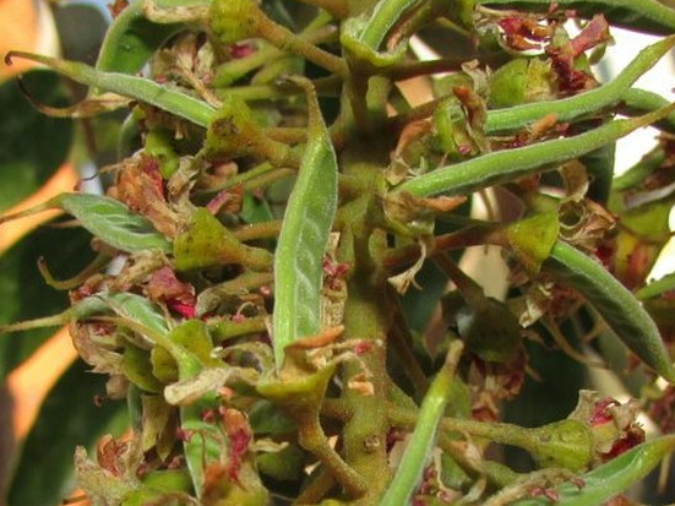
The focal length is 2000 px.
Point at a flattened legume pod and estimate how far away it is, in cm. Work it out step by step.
Location: (305, 238)
Endpoints: (278, 368), (312, 86)
Span in the image = √((312 - 278)² + (368 - 86)²) = 284 px
True span ≈ 3.1 cm
Distance from the camera = focal length × true span / span in the image = 2000 × 3.1 / 284 = 21.8 cm
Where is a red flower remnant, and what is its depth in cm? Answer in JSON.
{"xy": [523, 32], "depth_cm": 24.2}
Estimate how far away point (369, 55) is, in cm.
23.0
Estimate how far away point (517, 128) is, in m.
0.230
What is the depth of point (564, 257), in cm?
23.3
